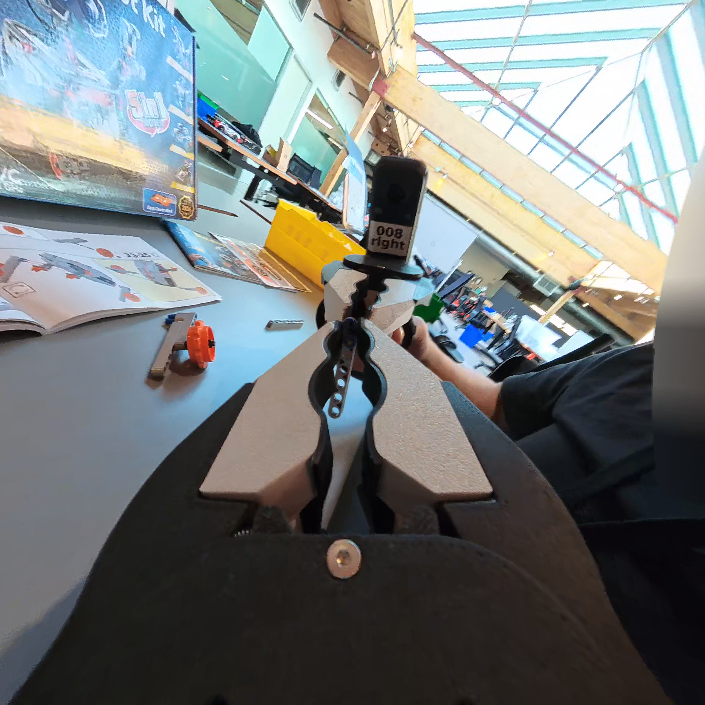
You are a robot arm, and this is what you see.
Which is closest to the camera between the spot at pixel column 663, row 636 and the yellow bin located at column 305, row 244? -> Going with the spot at pixel column 663, row 636.
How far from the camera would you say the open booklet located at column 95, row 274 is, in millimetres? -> Somewhere near 255 millimetres.
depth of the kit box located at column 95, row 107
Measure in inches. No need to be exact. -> The kit box located at column 95, row 107 sits about 11 inches away.
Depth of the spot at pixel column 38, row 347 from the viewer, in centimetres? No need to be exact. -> The camera is 18 centimetres from the spot at pixel column 38, row 347.
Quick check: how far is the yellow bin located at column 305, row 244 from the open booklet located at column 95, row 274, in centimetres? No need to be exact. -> Best guess: 43 centimetres.
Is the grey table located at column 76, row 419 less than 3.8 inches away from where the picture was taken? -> no
